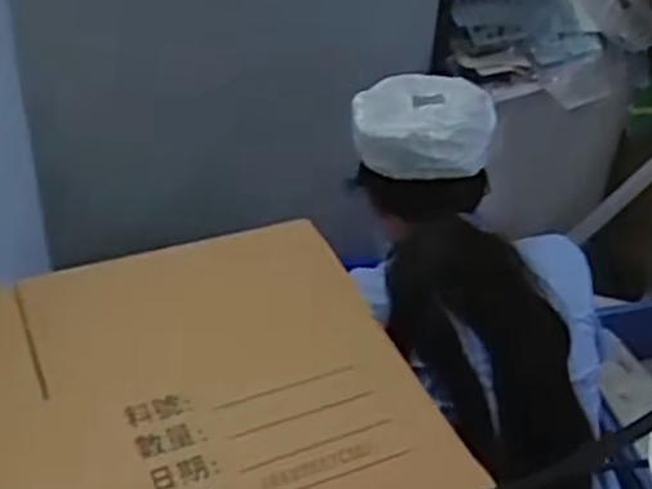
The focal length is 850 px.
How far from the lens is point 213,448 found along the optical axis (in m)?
0.613

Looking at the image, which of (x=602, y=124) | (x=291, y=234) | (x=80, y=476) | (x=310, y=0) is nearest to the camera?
(x=80, y=476)

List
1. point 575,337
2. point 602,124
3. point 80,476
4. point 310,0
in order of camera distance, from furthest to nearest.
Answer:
point 602,124
point 310,0
point 575,337
point 80,476

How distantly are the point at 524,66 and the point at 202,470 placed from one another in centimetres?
92.6

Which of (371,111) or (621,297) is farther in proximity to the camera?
(621,297)

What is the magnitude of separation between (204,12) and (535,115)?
537 millimetres

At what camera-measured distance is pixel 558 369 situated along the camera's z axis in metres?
0.998

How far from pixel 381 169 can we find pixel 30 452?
1.855 ft

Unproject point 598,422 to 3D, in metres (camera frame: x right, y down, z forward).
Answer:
(0.334, 0.219, 1.024)

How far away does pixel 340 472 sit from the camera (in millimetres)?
605

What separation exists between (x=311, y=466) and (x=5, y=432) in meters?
0.214

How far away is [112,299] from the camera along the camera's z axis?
0.693m

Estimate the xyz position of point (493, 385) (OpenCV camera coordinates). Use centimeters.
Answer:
(19.5, 16.4, 97.8)

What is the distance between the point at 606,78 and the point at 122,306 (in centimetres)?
97.9

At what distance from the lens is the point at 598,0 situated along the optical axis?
133.3 centimetres

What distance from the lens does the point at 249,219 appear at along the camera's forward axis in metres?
1.388

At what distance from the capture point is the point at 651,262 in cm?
148.8

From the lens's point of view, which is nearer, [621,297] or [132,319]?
[132,319]

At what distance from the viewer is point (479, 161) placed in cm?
102.1

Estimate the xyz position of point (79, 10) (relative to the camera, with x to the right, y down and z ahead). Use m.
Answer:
(-0.322, -0.306, 1.132)

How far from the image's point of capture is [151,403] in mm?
635

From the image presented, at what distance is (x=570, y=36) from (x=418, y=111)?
449 mm
